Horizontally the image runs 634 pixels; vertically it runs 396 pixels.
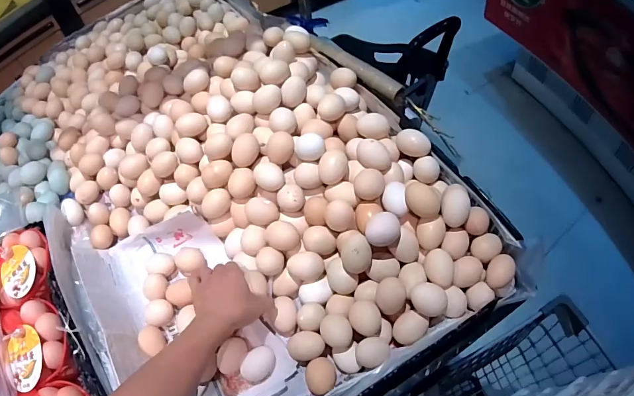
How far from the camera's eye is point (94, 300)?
0.533 meters

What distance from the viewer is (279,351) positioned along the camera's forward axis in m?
0.539

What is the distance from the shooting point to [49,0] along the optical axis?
132.1cm

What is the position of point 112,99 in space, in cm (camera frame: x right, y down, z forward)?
(-40.1, -21.1, 73.3)

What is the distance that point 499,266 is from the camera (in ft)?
1.739

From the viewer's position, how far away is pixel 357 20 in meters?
2.207

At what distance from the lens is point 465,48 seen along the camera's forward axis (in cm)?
193.0

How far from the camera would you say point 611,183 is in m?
1.541

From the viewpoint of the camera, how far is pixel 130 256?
639 millimetres

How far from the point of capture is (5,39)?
1273mm
